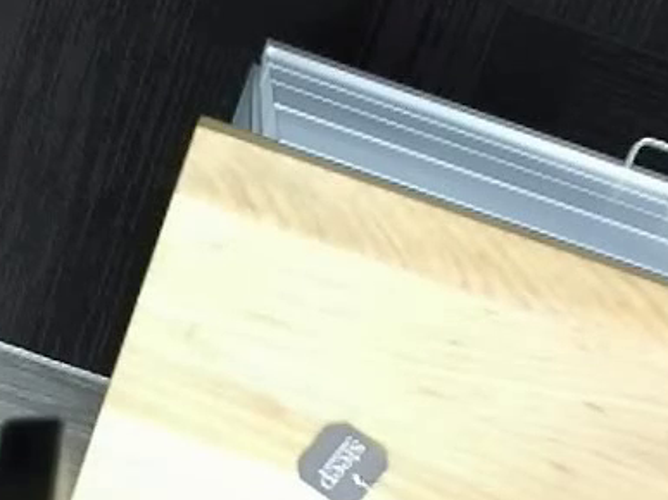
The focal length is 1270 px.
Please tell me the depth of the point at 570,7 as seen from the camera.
1.32 m, roughly.
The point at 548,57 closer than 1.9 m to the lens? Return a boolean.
true
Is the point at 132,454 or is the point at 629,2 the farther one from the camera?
That would be the point at 629,2.
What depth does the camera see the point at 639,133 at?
Somewhere near 1.35 m.
